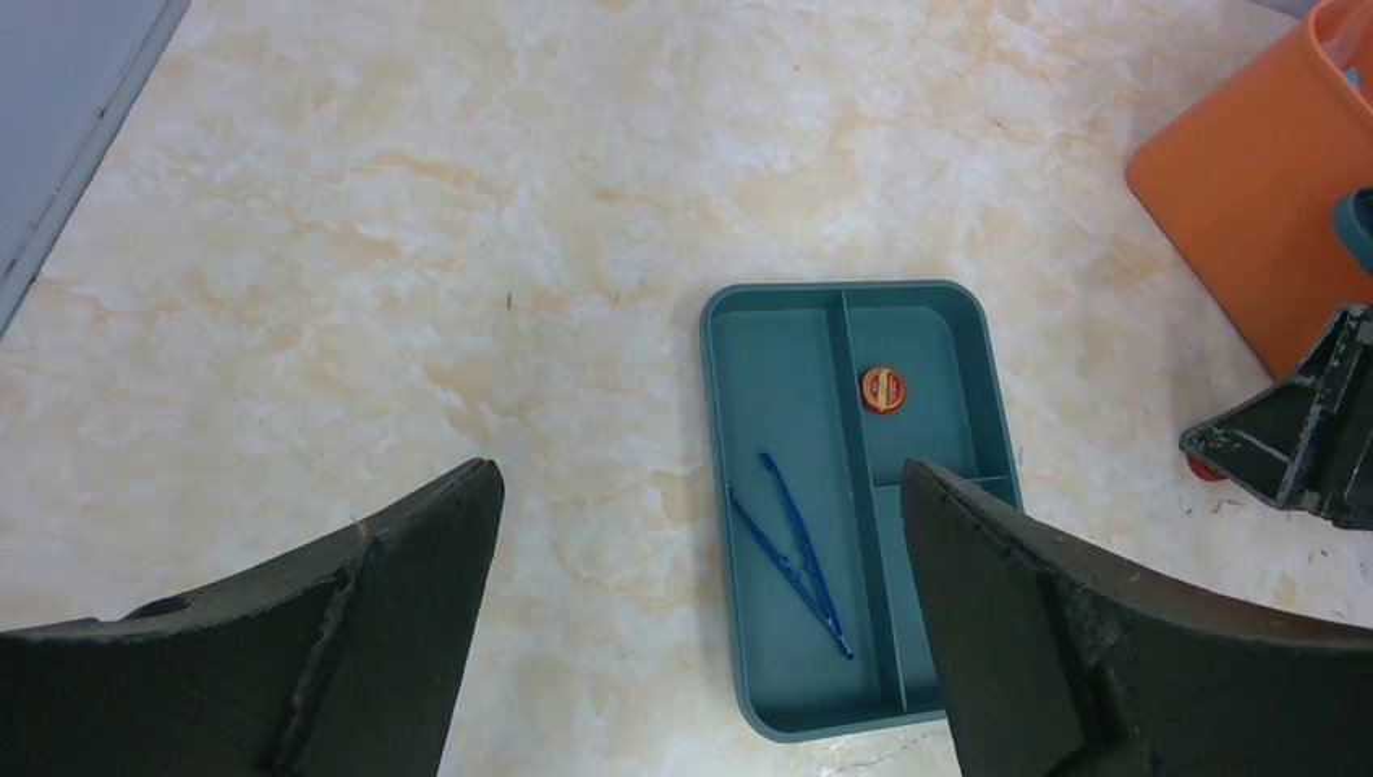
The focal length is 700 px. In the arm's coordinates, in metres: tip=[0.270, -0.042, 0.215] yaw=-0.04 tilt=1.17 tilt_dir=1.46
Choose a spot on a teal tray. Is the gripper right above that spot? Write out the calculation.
Teal tray: at (794, 339)
Where the gripper would land: (630, 548)
Offset right in the picture ≈ 0.085 m
Offset up in the picture ≈ 0.112 m
Picture right, in the arm's axes = (cos(yaw), sin(yaw)) = (cos(-0.04), sin(-0.04)) = (0.999, -0.040)
Picture up, in the arm's axes = (-sin(yaw), cos(yaw)) = (0.040, 0.999)
Move = offset right × picture right + offset up × picture up = 0.085 × (0.999, -0.040) + 0.112 × (0.040, 0.999) = (0.089, 0.108) m
Target = tip + move = (0.270, -0.042) + (0.089, 0.108) = (0.359, 0.066) m
Distance to move = √(0.089² + 0.108²) = 0.140 m
Lined up (within 0.02 m)? 0.140 ≥ 0.02, so no
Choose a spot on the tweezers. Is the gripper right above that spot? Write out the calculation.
Tweezers: at (821, 607)
Where the gripper would land: (630, 548)
Offset right in the picture ≈ 0.094 m
Offset up in the picture ≈ -0.027 m
Picture right, in the arm's axes = (cos(yaw), sin(yaw)) = (cos(-0.04), sin(-0.04)) = (0.999, -0.040)
Picture up, in the arm's axes = (-sin(yaw), cos(yaw)) = (0.040, 0.999)
Move = offset right × picture right + offset up × picture up = 0.094 × (0.999, -0.040) + (-0.027) × (0.040, 0.999) = (0.093, -0.031) m
Target = tip + move = (0.270, -0.042) + (0.093, -0.031) = (0.363, -0.073) m
Distance to move = √(0.093² + (-0.031)²) = 0.098 m
Lined up (within 0.02 m)? 0.098 ≥ 0.02, so no
